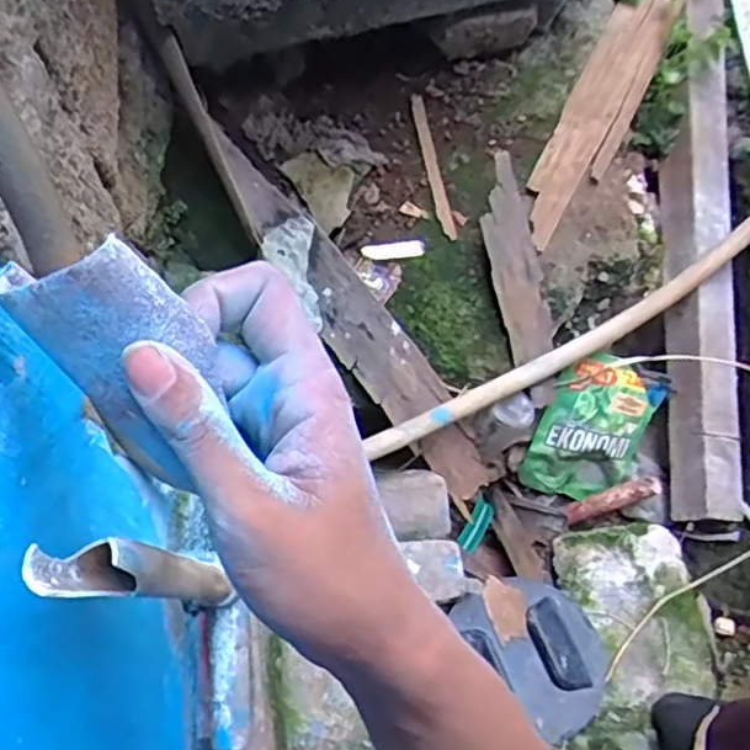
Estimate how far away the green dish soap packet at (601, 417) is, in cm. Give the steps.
Endpoints: (624, 359), (562, 496)
Actual size ≈ 14.7 cm
Apparent size = √((624 - 562)² + (496 - 359)²) = 150 px
Focal length ≈ 750 px
Distance = focal length × actual size / apparent size = 750 × 14.7 / 150 = 73.5 cm
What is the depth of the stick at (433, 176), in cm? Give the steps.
Endpoints: (412, 94), (451, 241)
Actual size ≈ 14.7 cm
Apparent size = √((451 - 412)² + (241 - 94)²) = 152 px
Distance = focal length × actual size / apparent size = 750 × 14.7 / 152 = 72.5 cm
